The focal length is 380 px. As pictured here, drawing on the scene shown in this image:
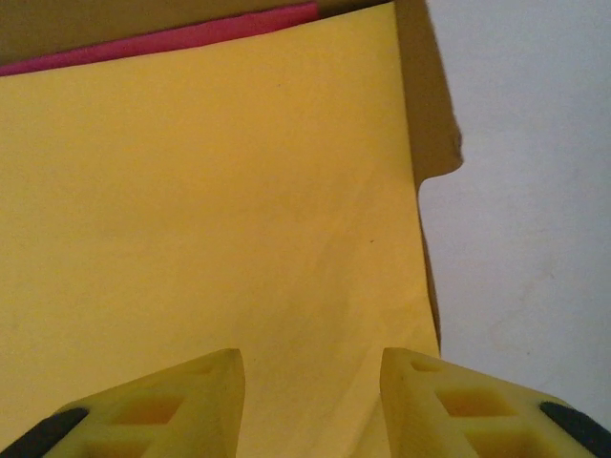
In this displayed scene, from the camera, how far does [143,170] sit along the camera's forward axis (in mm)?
136

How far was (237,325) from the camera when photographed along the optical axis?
0.144 m

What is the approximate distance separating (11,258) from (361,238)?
0.129 metres

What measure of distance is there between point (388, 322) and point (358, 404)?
34 mm

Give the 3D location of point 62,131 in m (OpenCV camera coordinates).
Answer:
(-0.086, -0.035, 0.132)

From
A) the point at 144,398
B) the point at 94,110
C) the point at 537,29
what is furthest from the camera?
the point at 537,29

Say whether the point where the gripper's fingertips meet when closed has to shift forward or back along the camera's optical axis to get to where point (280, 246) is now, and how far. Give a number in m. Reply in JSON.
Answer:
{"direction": "forward", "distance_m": 0.050}

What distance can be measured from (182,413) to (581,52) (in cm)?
21.3

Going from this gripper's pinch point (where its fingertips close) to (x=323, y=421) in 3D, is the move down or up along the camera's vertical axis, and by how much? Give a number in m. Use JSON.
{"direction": "down", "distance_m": 0.041}

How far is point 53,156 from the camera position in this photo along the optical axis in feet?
0.435

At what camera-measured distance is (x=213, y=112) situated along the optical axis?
0.137 m

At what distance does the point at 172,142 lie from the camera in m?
0.136

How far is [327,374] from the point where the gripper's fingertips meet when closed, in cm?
5.8

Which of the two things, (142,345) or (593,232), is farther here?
(593,232)

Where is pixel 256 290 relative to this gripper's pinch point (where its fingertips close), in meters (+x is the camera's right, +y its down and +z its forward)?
(-0.021, -0.011, 0.050)

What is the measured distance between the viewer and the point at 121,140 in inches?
5.29

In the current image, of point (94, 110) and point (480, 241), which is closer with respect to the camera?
point (94, 110)

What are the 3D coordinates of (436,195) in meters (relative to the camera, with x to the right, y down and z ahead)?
(0.058, -0.015, 0.167)

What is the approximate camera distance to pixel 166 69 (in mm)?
134

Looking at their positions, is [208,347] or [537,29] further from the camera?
[537,29]

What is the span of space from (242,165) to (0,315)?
0.340 feet

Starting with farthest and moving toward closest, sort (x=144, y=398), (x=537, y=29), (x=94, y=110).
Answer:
(x=537, y=29), (x=94, y=110), (x=144, y=398)

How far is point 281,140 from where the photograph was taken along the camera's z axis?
14.1cm

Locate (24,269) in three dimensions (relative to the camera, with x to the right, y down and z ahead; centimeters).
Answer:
(-10.2, 1.5, 13.5)

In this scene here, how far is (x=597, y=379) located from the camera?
0.586ft

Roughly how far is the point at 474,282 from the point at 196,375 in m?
0.137

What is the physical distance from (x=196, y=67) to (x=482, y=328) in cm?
16.4
